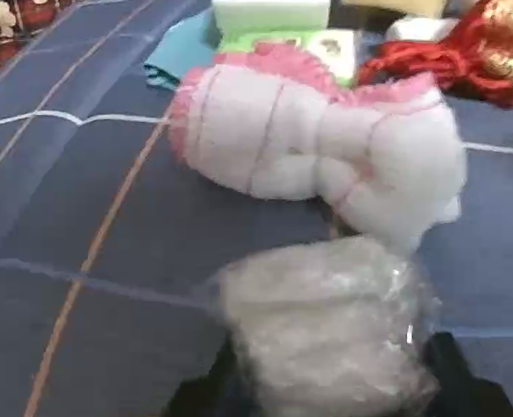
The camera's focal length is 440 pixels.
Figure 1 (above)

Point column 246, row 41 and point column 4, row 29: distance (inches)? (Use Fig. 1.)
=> 18.8
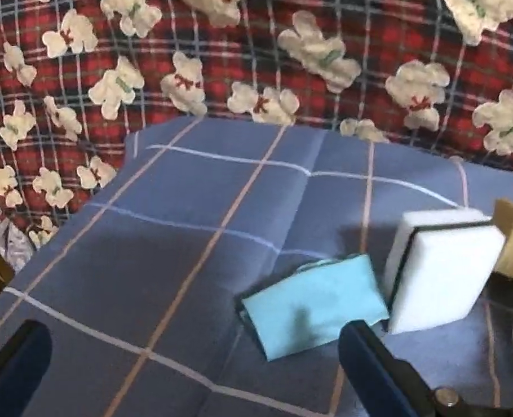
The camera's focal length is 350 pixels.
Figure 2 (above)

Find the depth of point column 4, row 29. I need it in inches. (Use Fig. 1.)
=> 19.4
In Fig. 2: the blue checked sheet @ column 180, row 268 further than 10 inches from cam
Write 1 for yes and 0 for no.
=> 0
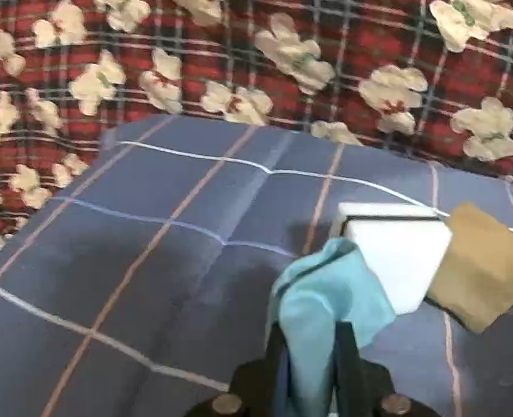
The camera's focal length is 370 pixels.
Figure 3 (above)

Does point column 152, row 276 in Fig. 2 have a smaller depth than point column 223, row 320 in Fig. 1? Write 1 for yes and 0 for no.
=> 0
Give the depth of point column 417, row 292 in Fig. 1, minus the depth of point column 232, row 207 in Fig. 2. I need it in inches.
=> -4.8
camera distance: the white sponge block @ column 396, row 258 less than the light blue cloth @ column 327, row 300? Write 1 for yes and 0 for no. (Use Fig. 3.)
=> 0
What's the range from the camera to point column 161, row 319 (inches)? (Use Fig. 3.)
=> 6.8
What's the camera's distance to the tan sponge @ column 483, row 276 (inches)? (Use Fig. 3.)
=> 6.6
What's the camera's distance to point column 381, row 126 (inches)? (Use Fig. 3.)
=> 13.0
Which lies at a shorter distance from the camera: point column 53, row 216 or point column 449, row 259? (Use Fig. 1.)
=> point column 449, row 259
